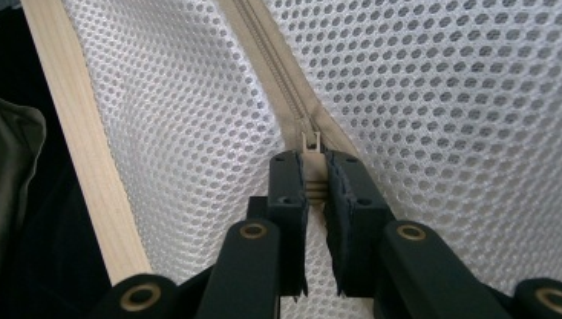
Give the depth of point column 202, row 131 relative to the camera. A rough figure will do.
I'd estimate 12 cm.
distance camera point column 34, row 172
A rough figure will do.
Point column 34, row 172 sits about 32 cm away.
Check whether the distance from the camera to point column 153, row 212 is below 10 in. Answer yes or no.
yes
